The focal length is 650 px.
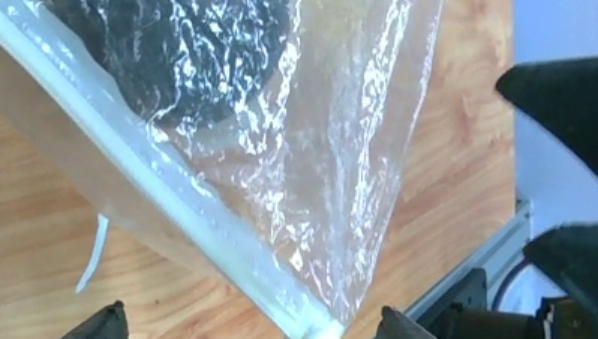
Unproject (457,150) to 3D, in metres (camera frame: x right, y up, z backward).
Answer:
(0.124, 0.013, -0.523)

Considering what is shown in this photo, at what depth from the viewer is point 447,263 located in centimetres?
50.9

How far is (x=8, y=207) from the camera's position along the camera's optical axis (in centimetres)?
18.2

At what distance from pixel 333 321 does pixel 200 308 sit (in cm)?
9.5

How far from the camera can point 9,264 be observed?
0.181 meters

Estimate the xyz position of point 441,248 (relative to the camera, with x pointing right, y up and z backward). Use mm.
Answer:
(107, -60, -495)

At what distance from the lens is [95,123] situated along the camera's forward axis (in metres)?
0.117

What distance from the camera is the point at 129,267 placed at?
0.222 metres

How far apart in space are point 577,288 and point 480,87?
40.1 cm

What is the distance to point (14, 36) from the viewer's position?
0.109 m

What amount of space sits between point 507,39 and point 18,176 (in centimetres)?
54.9

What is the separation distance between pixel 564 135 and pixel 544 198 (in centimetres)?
49.8

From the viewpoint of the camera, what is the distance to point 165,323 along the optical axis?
9.29 inches

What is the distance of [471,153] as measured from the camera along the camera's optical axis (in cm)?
55.4

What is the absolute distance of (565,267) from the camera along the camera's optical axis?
0.187 m

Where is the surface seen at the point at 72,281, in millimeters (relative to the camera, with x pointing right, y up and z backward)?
(-72, -35, -200)

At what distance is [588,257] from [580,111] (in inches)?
3.97
